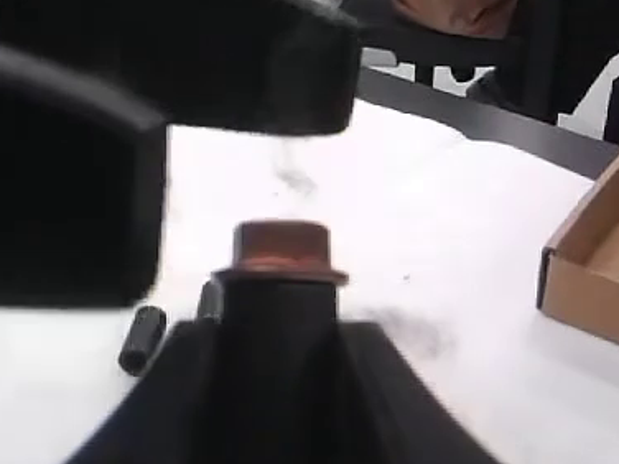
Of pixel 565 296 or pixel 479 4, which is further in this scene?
pixel 479 4

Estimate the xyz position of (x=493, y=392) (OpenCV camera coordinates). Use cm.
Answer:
(8.7, 7.6, 39.9)

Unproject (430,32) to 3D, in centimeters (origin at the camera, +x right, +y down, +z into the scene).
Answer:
(26.0, -42.9, 170.5)

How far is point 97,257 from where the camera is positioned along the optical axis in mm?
87

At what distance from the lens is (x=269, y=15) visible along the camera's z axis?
150 millimetres

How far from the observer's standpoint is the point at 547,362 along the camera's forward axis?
1.367 feet

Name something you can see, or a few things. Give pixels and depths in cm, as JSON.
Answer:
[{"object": "seemingly sleeved bolt", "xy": [282, 245], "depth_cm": 12.1}]

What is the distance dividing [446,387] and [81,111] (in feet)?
1.128

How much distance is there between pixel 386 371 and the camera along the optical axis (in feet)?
0.331

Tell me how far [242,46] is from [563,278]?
1.032ft

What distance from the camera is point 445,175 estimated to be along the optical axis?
0.573 m

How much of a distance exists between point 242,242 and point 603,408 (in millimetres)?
317

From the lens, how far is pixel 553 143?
615 mm

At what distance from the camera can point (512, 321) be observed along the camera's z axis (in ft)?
1.448

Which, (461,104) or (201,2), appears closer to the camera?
(201,2)

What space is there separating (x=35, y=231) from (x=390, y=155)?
0.524m

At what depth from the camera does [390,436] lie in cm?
8.7

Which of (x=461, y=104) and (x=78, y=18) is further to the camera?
(x=461, y=104)
